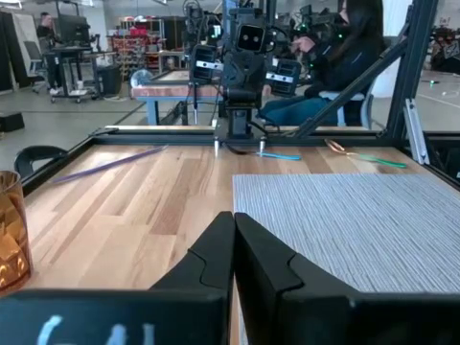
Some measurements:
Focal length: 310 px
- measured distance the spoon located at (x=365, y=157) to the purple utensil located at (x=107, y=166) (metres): 0.543
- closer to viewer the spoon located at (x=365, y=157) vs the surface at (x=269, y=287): surface at (x=269, y=287)
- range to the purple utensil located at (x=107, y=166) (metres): 0.626
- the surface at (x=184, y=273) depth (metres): 0.063
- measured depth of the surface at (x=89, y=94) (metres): 4.652
